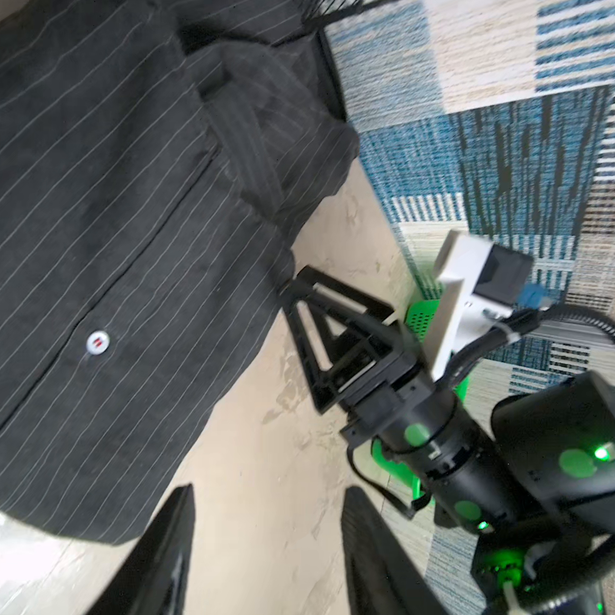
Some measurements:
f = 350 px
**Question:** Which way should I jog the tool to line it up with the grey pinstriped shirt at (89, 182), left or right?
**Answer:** Left.

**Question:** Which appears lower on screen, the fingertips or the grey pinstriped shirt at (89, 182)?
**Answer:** The fingertips.

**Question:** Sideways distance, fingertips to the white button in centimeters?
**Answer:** 9.3 cm to the left.

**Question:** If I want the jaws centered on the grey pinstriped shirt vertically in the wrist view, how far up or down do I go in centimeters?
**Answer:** 5.9 cm up.

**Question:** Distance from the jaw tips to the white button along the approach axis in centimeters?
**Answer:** About 11.1 cm.

